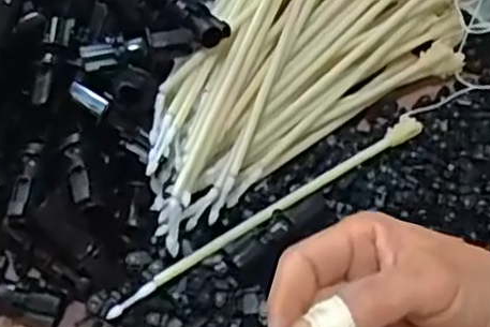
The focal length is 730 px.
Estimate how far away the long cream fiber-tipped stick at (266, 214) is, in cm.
44.6
